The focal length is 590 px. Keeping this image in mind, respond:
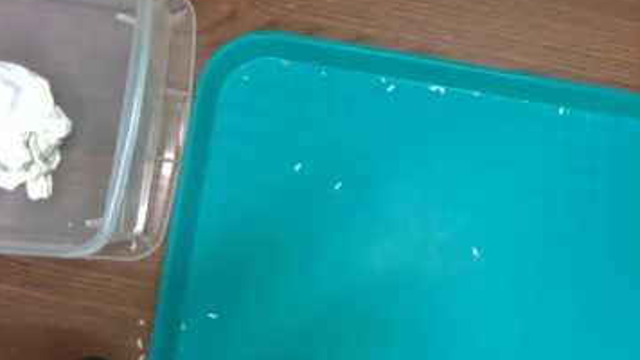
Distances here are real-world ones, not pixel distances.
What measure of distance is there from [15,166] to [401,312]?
0.260 meters

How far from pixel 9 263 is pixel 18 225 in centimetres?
2.6

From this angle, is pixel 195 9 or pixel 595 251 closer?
pixel 595 251

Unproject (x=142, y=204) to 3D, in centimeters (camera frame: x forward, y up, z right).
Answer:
(41.0, -1.6, -11.6)

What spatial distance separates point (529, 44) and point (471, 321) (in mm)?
214

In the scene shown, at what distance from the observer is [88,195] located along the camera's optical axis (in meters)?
0.412

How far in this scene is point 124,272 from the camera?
0.410 m

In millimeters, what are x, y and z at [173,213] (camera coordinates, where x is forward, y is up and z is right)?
(401, -22, -94)

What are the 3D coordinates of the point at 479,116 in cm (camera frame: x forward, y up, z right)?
(42.2, 4.7, 11.8)

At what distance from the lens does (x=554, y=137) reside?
1.377 feet

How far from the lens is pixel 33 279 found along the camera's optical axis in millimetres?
410

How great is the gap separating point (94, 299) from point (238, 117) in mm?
153

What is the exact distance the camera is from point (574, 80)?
42.9 cm

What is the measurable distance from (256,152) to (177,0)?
12.0cm

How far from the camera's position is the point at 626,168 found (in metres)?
0.417

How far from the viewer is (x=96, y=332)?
1.332 feet

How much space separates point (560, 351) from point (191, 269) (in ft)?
0.871

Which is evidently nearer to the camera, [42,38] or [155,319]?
[155,319]

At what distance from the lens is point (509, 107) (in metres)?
0.423

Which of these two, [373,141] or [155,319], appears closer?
[155,319]

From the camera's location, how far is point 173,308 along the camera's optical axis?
399 mm
